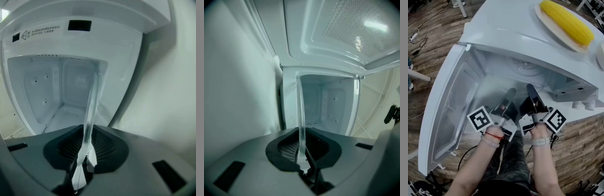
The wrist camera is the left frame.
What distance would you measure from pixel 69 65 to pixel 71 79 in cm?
7.7

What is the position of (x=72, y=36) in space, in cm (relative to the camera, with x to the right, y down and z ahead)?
(-2.2, -5.9, 4.3)

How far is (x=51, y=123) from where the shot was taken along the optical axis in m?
0.239

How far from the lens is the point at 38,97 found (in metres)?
0.173

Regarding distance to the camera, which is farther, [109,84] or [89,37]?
[109,84]

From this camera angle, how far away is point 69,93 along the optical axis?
0.352m

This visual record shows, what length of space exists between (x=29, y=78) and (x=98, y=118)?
20.5cm

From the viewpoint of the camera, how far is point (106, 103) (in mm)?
83

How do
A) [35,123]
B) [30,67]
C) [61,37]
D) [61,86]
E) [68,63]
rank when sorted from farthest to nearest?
[61,86] > [68,63] > [35,123] > [30,67] > [61,37]

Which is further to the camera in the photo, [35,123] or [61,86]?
[61,86]

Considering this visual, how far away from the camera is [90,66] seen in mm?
283

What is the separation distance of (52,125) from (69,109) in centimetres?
14.5

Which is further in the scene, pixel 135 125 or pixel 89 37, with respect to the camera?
pixel 135 125

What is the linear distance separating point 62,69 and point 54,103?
0.186 meters

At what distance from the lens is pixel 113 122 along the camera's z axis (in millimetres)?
131

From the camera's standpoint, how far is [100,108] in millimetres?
87

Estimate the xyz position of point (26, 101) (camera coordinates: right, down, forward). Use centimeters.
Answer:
(-18.2, 1.3, 10.6)

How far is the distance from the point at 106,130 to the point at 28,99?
206 mm

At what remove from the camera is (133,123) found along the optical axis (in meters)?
0.079

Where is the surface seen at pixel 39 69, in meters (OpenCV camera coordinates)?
(-0.186, -0.093, 0.142)

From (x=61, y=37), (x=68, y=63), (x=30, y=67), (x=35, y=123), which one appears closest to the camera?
(x=61, y=37)

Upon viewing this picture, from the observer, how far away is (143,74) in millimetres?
73

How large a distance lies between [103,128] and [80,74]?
284 millimetres
